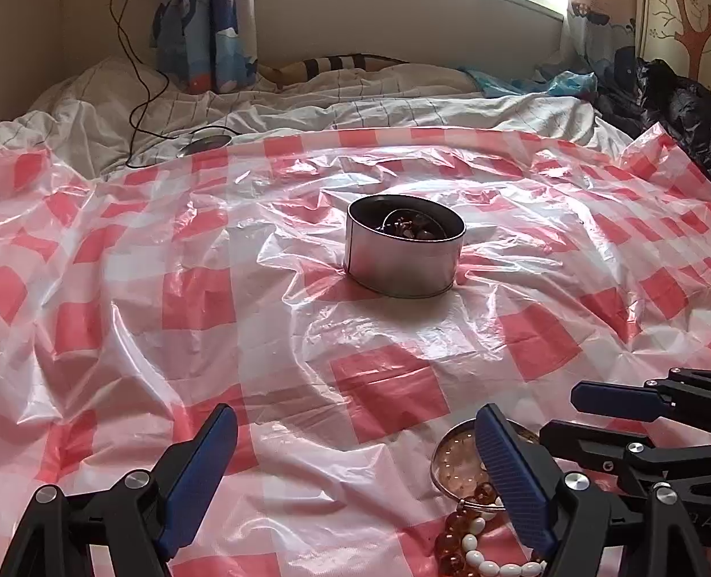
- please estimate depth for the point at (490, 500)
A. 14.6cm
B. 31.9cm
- A.
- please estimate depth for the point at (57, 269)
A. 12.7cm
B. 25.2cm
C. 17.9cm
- B.
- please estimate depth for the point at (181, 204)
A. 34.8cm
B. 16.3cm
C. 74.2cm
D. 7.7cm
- A.
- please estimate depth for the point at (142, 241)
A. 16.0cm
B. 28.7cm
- B.
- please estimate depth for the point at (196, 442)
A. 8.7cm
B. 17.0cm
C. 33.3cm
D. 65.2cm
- A.
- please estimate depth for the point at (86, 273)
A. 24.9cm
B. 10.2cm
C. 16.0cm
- A.
